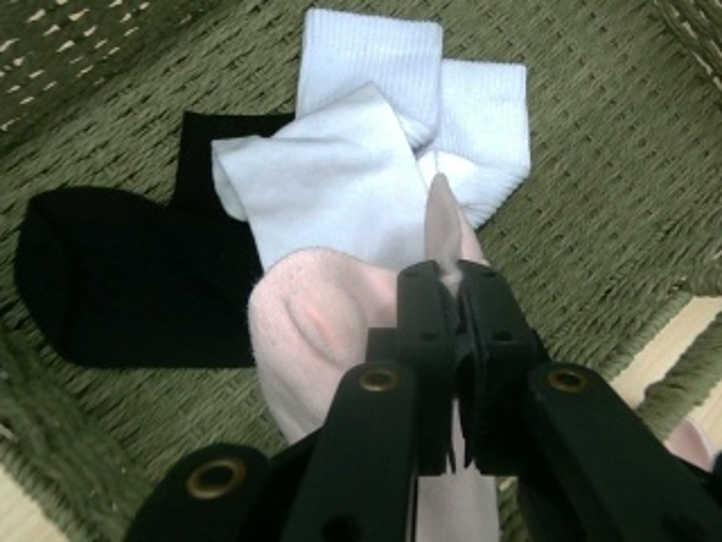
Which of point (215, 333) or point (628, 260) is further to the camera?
point (628, 260)

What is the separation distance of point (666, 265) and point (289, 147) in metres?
0.185

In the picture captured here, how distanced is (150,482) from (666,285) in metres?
0.246

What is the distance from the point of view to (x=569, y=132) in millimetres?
263

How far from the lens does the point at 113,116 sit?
23.9 centimetres

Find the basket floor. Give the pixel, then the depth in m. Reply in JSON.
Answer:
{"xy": [621, 181], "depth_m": 0.264}

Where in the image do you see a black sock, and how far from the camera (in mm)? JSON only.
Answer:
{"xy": [113, 272], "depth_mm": 221}

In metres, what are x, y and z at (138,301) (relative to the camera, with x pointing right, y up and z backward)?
(-0.097, -0.013, -0.223)

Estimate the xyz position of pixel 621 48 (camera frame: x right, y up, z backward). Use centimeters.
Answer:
(15.0, 12.8, -27.0)

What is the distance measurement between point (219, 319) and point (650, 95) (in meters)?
0.267

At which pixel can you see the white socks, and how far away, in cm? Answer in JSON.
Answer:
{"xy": [373, 147], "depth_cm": 22.0}

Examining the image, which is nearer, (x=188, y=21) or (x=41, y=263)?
(x=41, y=263)

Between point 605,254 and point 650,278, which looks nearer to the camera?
point 650,278

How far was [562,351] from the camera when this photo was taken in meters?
0.233

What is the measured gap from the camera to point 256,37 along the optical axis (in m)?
0.248

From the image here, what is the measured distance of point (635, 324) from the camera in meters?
0.199

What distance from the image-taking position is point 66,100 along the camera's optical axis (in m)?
0.238

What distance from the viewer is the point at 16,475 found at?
16.5cm

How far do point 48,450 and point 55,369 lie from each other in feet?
0.192

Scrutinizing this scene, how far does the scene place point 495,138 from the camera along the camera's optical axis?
0.822ft

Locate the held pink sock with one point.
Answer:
[317,328]
